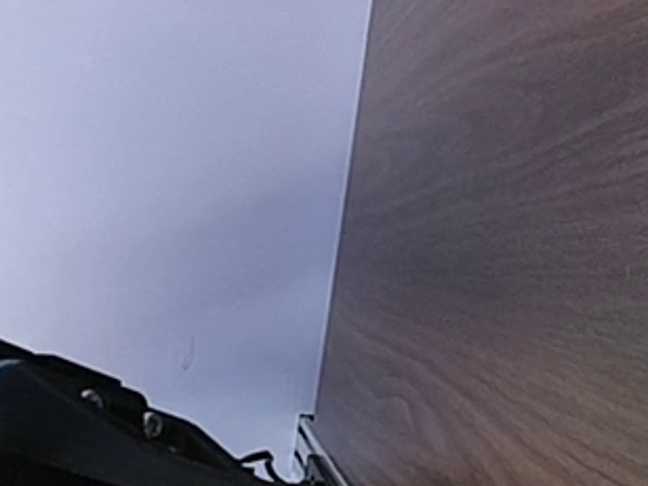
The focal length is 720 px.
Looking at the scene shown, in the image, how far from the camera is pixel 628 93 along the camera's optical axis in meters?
0.251

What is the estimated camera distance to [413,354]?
0.464 metres

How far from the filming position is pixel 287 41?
0.797m

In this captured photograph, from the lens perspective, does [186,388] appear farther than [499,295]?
Yes

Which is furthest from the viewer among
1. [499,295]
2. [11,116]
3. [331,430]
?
[11,116]

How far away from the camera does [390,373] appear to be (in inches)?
19.76

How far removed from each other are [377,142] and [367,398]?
9.37 inches

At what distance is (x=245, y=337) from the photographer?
801 millimetres

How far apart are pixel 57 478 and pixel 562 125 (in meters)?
0.248

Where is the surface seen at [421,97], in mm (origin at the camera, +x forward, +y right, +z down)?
(525, 73, -109)

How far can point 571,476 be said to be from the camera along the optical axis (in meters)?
0.252

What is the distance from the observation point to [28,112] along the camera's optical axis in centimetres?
75.5

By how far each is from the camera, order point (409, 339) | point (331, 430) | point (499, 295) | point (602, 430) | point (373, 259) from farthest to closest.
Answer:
point (331, 430)
point (373, 259)
point (409, 339)
point (499, 295)
point (602, 430)

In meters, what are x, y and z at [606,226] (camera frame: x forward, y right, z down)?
(0.257, 0.107, -0.007)

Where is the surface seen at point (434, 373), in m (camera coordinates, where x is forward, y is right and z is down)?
(0.420, 0.066, 0.078)

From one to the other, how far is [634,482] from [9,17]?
789 mm

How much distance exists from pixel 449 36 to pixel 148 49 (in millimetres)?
419

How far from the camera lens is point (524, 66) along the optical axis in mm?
350

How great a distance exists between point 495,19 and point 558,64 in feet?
0.313

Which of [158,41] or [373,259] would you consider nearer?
[373,259]

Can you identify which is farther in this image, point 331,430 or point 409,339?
point 331,430

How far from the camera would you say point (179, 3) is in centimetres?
77.8

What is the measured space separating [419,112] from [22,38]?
0.495 m
